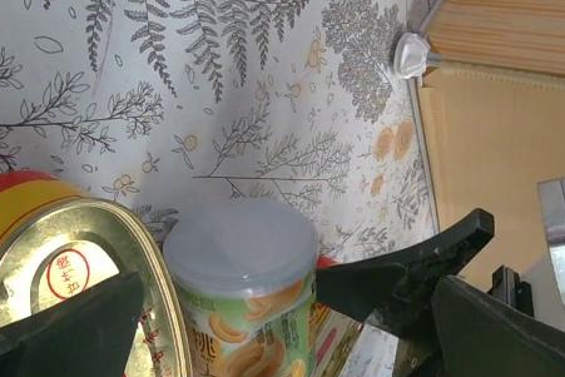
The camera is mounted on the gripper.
gap fingertips the yellow-green labelled small can seen at (x=238, y=256): 74 mm
